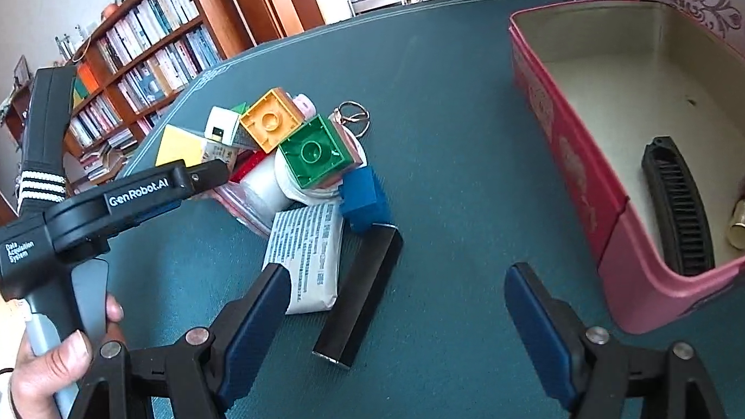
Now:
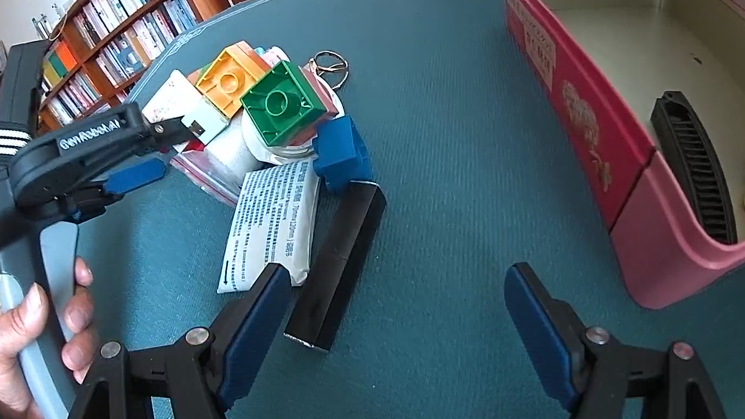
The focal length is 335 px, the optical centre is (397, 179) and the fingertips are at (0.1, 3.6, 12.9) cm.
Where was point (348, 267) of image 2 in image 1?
[370, 296]
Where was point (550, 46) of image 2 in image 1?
[548, 101]
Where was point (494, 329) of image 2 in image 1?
[495, 350]
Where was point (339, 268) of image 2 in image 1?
[362, 296]
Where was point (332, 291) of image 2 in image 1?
[356, 316]
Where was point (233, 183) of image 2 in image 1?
[266, 216]
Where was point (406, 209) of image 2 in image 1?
[420, 248]
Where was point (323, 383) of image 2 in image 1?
[343, 395]
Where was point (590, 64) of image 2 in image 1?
[578, 120]
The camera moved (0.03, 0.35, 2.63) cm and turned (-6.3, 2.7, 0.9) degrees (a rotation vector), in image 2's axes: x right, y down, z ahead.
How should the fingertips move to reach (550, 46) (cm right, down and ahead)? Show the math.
Same point in image 1: (548, 101)
Lens distortion: too large to triangulate
Depth by eye ≈ 15.8 cm
Right of the camera ≈ 8.3 cm
Down from the camera ≈ -7.3 cm
From the fingertips = (right, down, depth) - fingertips = (8.3, -7.3, 15.8) - (0.1, 3.6, 12.9) = (8.2, -10.9, 2.9) cm
Between the fingers? no
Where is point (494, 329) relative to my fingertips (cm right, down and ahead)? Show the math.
Same point in image 1: (495, 350)
Lens distortion: too large to triangulate
Depth by eye ≈ 12.2 cm
Right of the camera ≈ 3.9 cm
Down from the camera ≈ 6.0 cm
From the fingertips = (right, down, depth) - fingertips = (3.9, 6.0, 12.2) - (0.1, 3.6, 12.9) = (3.8, 2.4, -0.7) cm
Between the fingers? no
